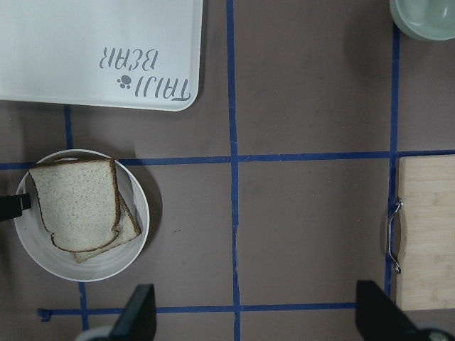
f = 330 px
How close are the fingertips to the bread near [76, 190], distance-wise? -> 0.376 metres from the fingertips.
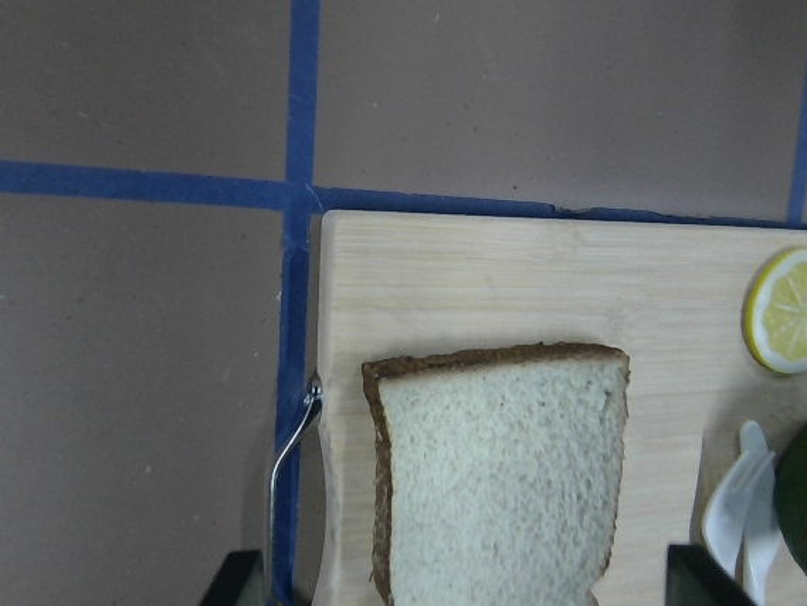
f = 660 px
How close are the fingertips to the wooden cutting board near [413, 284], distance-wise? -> 0.110 metres from the fingertips.
